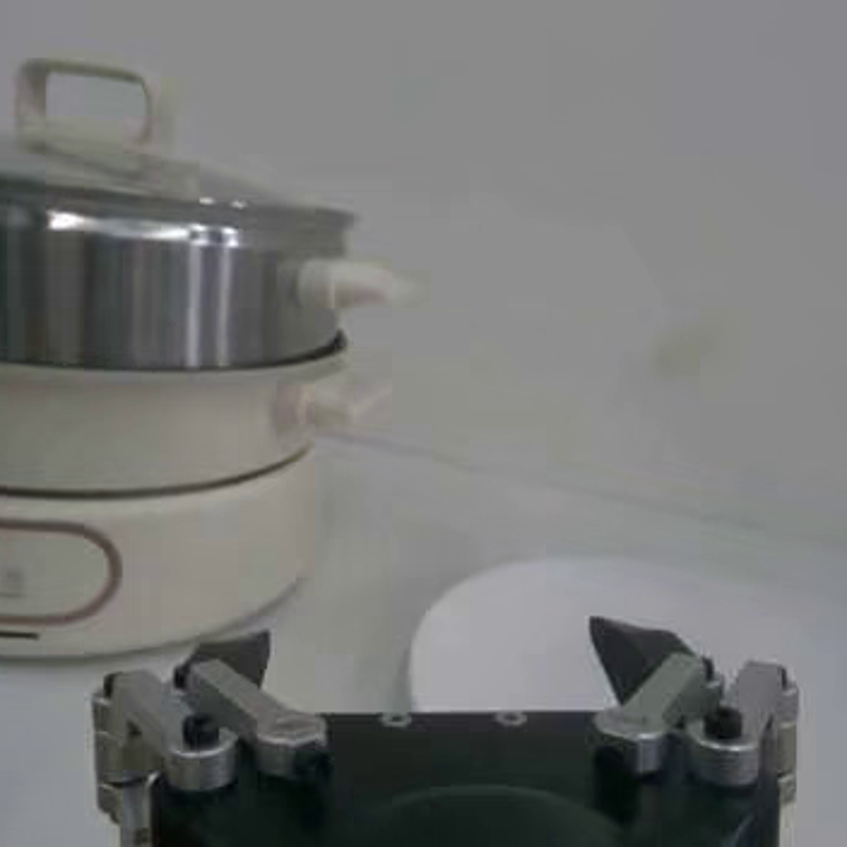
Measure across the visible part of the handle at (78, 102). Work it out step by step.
Physical span ≈ 7.7 cm
Edges: (15, 101), (171, 105)
Span in pixels = √((171 − 15)² + (105 − 101)²) = 156 px
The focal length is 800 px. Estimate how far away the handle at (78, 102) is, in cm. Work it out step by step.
Distance = focal length × physical span ÷ span in pixels = 800 × 7.7 ÷ 156 = 39.5 cm
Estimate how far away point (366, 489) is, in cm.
66.2
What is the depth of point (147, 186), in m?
0.336
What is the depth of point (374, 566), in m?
0.534
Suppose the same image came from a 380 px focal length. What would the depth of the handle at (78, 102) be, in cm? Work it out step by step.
Distance = focal length × physical span ÷ span in pixels = 380 × 7.7 ÷ 156 = 18.8 cm
